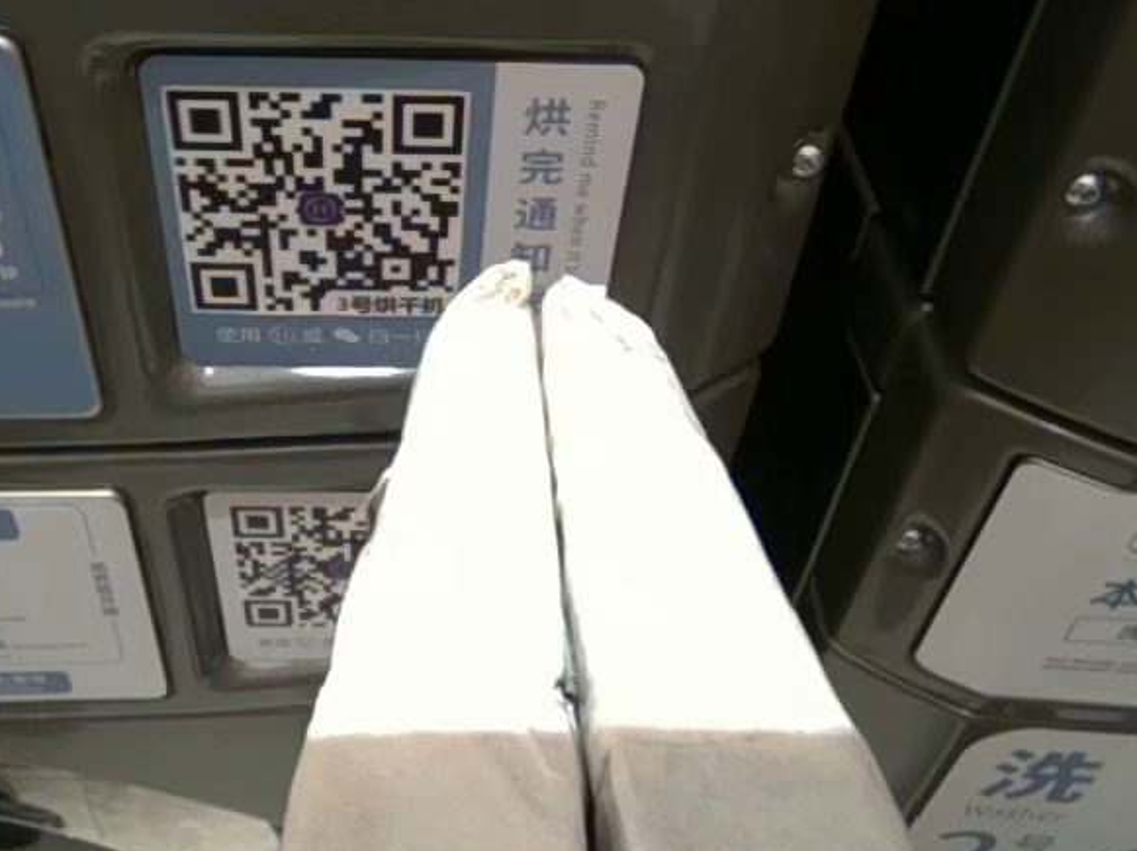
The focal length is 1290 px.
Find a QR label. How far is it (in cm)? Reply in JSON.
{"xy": [316, 171], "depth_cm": 26.5}
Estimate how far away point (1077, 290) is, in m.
0.31
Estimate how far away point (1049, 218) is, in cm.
30.5
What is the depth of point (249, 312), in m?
0.29
